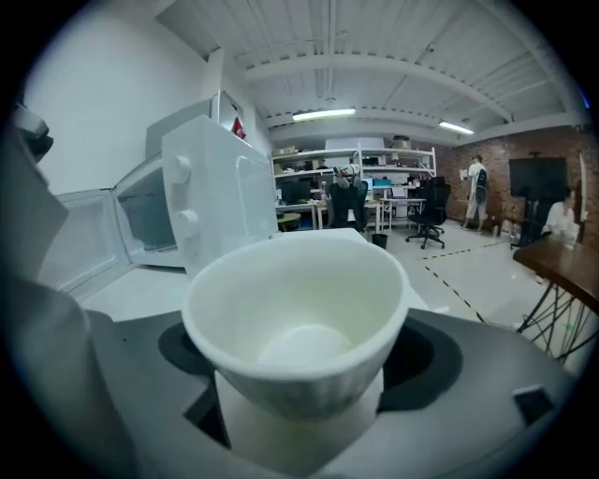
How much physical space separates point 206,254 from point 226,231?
0.047 metres

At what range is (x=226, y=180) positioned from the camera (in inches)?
8.09

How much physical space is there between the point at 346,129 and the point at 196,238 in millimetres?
4199

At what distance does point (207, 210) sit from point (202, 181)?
0.040 metres

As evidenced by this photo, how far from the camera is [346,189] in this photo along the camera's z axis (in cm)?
168.6

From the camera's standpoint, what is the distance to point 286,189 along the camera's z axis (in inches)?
120.06

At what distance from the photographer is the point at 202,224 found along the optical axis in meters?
0.176

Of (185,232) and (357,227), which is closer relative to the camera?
(185,232)

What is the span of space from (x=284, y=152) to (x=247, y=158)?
10.589ft

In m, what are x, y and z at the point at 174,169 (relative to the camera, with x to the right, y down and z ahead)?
(-0.169, -0.091, 0.142)

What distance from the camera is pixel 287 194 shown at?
3.067 meters

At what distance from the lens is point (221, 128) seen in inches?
6.78

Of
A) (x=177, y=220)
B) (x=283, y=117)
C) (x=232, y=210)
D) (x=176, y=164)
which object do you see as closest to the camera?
(x=176, y=164)

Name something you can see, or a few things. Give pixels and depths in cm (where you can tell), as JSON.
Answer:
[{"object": "microwave", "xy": [202, 210], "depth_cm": 17.1}, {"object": "cup", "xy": [295, 319]}]

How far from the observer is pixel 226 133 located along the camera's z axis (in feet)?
0.623

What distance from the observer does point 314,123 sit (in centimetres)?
308.9

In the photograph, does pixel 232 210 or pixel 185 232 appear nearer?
pixel 185 232

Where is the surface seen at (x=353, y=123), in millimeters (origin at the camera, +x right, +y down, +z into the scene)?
(1368, -2926, 2946)
